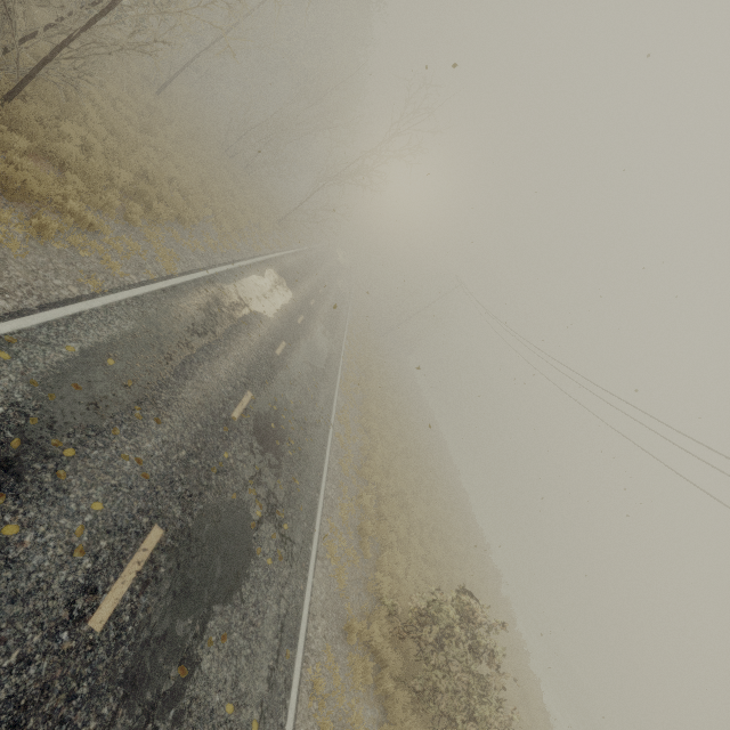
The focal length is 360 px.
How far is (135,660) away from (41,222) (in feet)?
25.2

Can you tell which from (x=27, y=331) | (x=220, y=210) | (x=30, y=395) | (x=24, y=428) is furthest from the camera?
(x=220, y=210)

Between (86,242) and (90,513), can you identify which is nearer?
(90,513)

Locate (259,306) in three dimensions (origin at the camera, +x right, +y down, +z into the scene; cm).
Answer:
(-428, -238, 1480)

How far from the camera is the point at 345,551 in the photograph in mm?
10469

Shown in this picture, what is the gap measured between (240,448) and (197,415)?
1261 mm

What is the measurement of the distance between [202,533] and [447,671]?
7.03 meters

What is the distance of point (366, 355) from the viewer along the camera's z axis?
1176 inches

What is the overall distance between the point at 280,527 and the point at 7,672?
5.01 metres

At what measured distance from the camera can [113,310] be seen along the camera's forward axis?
7.51 metres

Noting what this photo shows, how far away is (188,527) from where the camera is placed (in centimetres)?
604

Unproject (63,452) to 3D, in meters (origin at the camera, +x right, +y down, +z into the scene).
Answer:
(-4.12, 1.19, 4.99)

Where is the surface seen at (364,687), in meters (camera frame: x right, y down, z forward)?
(-0.01, 7.09, 8.03)

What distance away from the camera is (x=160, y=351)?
7961 millimetres

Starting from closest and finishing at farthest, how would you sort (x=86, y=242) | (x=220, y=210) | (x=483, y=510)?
(x=86, y=242), (x=220, y=210), (x=483, y=510)

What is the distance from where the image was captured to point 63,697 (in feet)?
12.0

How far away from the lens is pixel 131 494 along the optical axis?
18.0ft

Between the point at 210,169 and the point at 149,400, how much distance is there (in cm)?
1819

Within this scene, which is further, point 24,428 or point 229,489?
point 229,489

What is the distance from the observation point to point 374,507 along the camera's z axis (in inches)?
565

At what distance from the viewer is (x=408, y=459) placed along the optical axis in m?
22.6

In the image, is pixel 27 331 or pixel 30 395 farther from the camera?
pixel 27 331
